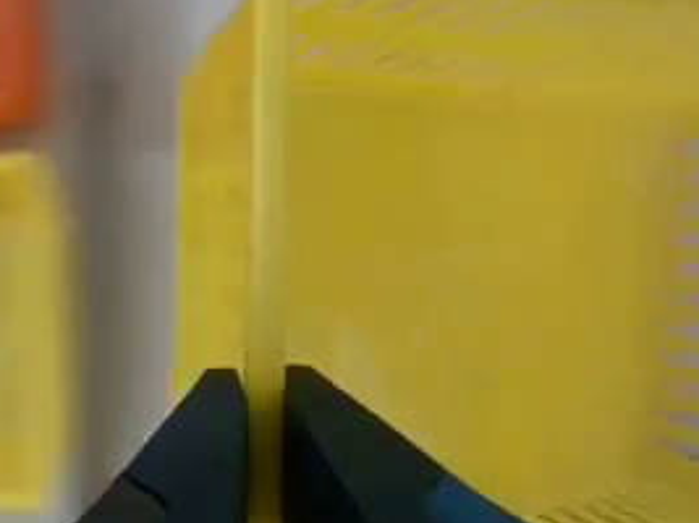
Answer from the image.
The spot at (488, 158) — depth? 7.6 in
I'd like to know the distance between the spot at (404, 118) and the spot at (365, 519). 4.8 in
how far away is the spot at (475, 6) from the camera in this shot 5.7 in
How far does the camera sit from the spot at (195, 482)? 2.8 in
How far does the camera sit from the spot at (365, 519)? 2.7 in
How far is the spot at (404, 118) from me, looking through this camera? 7.1 in
